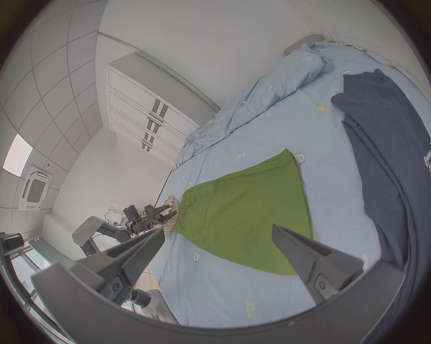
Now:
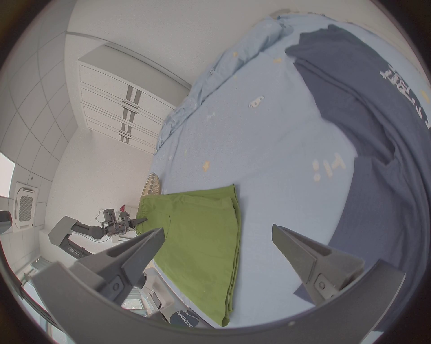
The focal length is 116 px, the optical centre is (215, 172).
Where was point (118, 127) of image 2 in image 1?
[141, 135]
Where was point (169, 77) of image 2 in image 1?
[197, 94]
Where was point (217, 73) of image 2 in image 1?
[249, 104]
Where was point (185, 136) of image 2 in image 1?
[208, 167]
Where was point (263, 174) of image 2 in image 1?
hidden
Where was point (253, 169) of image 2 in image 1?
hidden
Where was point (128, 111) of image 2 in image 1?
[153, 122]
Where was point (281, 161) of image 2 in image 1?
hidden
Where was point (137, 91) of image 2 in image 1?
[164, 105]
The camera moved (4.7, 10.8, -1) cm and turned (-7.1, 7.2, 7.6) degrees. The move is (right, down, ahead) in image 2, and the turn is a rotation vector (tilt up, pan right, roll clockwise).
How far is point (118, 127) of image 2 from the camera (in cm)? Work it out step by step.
In image 1: (141, 135)
Lens distortion: too large to triangulate
Estimated depth: about 162.6 cm
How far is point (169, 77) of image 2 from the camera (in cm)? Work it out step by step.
In image 1: (197, 94)
Lens distortion: too large to triangulate
Estimated depth: about 130.6 cm
